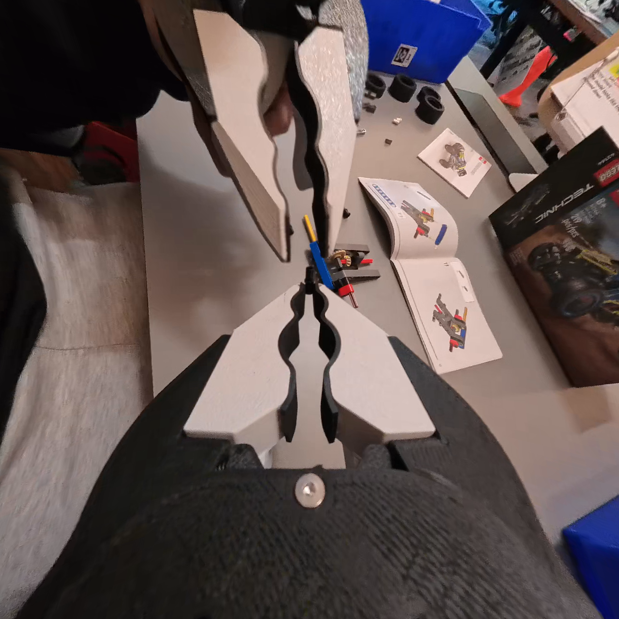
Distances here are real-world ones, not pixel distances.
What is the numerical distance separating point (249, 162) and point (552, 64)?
171.81 inches

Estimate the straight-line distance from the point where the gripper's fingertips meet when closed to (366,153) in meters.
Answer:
0.316

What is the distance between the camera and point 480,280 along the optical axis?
341mm

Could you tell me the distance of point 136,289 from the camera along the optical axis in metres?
0.266

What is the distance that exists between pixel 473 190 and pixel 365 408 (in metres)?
0.486

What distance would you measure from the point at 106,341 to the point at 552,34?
96.00 inches

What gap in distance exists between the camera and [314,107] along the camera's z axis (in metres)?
0.122

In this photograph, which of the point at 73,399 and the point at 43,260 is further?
the point at 43,260

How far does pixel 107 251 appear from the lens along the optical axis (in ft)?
0.888

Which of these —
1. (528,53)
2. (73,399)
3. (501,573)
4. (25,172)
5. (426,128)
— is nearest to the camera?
(501,573)

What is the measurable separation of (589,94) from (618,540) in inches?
20.42

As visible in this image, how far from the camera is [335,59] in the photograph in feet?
0.400

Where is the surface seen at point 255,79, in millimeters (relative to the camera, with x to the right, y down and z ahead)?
(-23, -98, 111)

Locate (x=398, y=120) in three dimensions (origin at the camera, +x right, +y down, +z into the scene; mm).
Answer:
(148, -314, 431)

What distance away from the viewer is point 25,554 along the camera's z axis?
0.587 feet

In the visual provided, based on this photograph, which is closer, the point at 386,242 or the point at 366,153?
the point at 386,242

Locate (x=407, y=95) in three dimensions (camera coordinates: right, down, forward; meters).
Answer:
(0.173, -0.378, 0.459)

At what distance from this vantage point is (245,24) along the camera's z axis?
0.395 feet

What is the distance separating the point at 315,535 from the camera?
1.73 inches

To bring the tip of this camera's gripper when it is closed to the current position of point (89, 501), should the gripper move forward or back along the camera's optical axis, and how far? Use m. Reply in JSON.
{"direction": "back", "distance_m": 0.101}

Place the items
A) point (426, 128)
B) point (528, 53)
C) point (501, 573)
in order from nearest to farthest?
point (501, 573)
point (426, 128)
point (528, 53)

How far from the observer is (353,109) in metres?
0.127

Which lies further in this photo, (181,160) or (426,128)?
(426,128)

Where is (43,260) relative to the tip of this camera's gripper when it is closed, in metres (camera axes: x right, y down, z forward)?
(-0.249, -0.032, 0.091)

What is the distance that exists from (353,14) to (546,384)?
38.7cm

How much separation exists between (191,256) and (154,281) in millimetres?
37

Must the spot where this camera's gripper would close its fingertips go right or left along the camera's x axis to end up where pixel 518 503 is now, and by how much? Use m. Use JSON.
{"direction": "right", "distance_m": 0.042}
